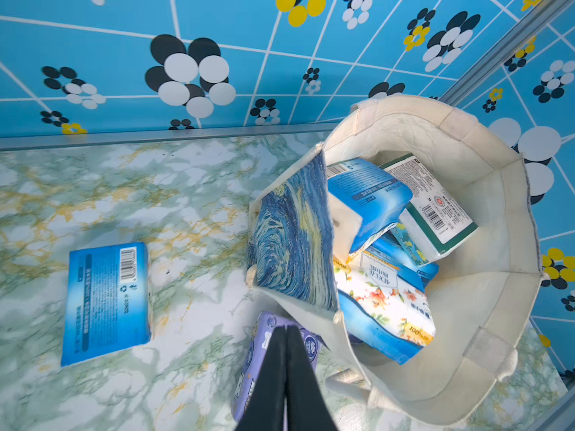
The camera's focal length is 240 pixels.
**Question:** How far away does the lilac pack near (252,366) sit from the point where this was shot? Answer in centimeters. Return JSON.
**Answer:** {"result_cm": 7.4}

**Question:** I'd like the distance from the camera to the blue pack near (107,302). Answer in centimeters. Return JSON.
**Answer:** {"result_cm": 31.8}

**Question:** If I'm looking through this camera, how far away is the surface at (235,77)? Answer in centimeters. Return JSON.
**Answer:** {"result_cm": 45.7}

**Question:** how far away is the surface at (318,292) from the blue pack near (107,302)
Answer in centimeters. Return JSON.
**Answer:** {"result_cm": 28.5}

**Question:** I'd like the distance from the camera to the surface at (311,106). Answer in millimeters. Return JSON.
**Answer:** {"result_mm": 597}

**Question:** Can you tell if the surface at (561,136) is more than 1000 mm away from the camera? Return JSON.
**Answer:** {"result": false}

